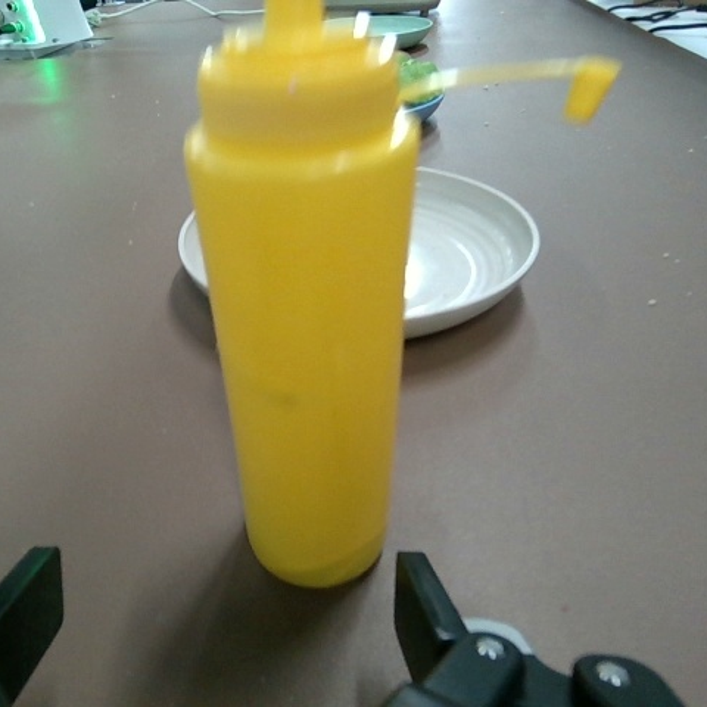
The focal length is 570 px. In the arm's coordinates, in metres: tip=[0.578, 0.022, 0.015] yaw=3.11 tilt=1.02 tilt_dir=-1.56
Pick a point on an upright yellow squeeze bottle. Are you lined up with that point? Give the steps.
Upright yellow squeeze bottle: at (302, 310)
Going straight down, the gripper lands at: (242, 603)
Offset right in the picture ≈ 0.023 m
Offset up in the picture ≈ 0.003 m
Picture right, in the arm's axes = (cos(yaw), sin(yaw)) = (cos(3.11), sin(3.11)) = (-1.000, 0.032)
Picture up, in the arm's axes = (-sin(yaw), cos(yaw)) = (-0.032, -1.000)
Move = offset right × picture right + offset up × picture up = 0.023 × (-1.000, 0.032) + 0.003 × (-0.032, -1.000) = (-0.023, -0.002) m
New position = tip + move = (0.578, 0.022) + (-0.023, -0.002) = (0.555, 0.020) m
Length of the move = √((-0.023)² + (-0.002)²) = 0.023 m
Lined up (within 0.02 m)? 0.023 ≥ 0.02, so no
